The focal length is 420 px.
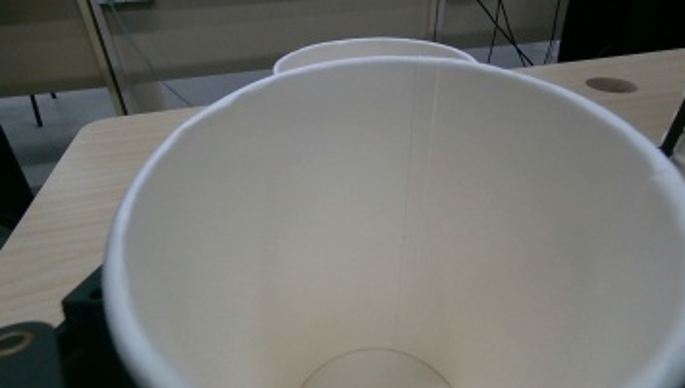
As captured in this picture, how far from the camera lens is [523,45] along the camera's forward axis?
175.4 centimetres

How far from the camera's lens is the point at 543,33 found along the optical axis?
1735 mm

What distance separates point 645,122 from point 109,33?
5.405ft

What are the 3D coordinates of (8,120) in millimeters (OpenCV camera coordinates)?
(-1560, -343, 1917)

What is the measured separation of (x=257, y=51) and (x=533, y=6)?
110.0 cm

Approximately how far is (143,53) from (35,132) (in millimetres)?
710

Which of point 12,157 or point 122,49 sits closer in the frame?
point 12,157

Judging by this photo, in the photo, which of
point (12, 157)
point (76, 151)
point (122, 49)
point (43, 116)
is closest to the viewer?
point (76, 151)

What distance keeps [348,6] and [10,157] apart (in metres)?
1.188

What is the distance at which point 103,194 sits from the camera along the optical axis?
0.299m

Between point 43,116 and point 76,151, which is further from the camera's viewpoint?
point 43,116

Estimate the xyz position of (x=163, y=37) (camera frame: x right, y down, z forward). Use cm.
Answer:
(-66.2, -57.6, 153.7)

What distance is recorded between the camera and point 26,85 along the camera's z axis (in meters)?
1.494

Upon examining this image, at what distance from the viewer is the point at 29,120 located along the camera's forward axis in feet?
6.278

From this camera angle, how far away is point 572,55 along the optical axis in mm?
1326

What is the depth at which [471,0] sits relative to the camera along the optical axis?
5.377 feet

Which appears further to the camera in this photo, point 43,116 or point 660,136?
point 43,116

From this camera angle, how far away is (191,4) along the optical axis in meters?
1.505

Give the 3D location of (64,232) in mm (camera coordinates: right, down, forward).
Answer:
(-177, 25, 261)

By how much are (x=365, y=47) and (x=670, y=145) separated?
19.9 cm

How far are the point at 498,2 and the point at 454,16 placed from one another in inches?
6.94

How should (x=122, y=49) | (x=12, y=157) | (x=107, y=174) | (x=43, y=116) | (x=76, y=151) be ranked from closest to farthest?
(x=107, y=174), (x=76, y=151), (x=12, y=157), (x=122, y=49), (x=43, y=116)

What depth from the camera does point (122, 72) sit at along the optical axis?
157.1cm
